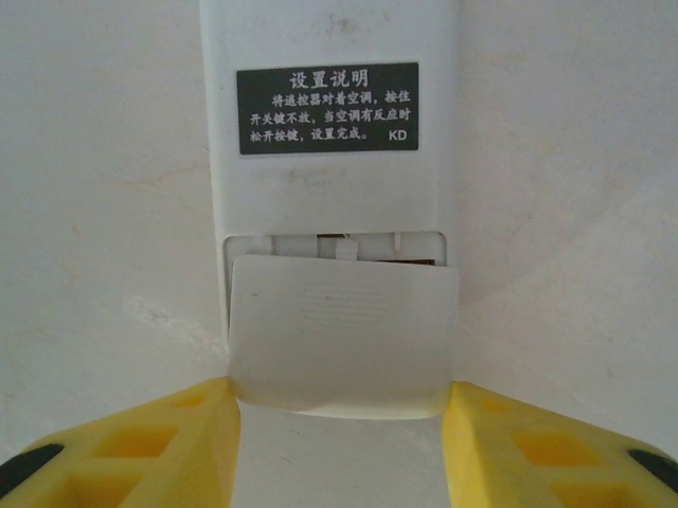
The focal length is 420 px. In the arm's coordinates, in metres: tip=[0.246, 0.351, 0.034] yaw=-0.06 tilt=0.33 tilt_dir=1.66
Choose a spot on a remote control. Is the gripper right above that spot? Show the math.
Remote control: at (328, 196)
Spot straight below the gripper: (342, 402)
Gap right in the image ~ -0.003 m
Gap up in the image ~ 0.047 m
Image right, in the arm's axes = (cos(yaw), sin(yaw)) = (cos(-0.06), sin(-0.06)) = (0.998, -0.060)
Image up, in the arm's axes = (-sin(yaw), cos(yaw)) = (0.060, 0.998)
Move = gap right * image right + gap up * image up = -0.003 * (0.998, -0.060) + 0.047 * (0.060, 0.998) = (0.000, 0.047) m
Goal = tip + move = (0.246, 0.351) + (0.000, 0.047) = (0.246, 0.398) m
Distance to move = sqrt(0.000**2 + 0.047**2) = 0.047 m
Lined up (within 0.02 m)? 0.047 >= 0.02, so no
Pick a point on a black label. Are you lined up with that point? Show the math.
Black label: at (327, 108)
Spot straight below the gripper: (342, 402)
Gap right in the image ~ -0.003 m
Gap up in the image ~ 0.064 m
Image right, in the arm's axes = (cos(yaw), sin(yaw)) = (cos(-0.06), sin(-0.06)) = (0.998, -0.060)
Image up, in the arm's axes = (-sin(yaw), cos(yaw)) = (0.060, 0.998)
Move = gap right * image right + gap up * image up = -0.003 * (0.998, -0.060) + 0.064 * (0.060, 0.998) = (0.001, 0.064) m
Goal = tip + move = (0.246, 0.351) + (0.001, 0.064) = (0.247, 0.415) m
Distance to move = sqrt(0.001**2 + 0.064**2) = 0.064 m
Lined up (within 0.02 m)? 0.064 >= 0.02, so no
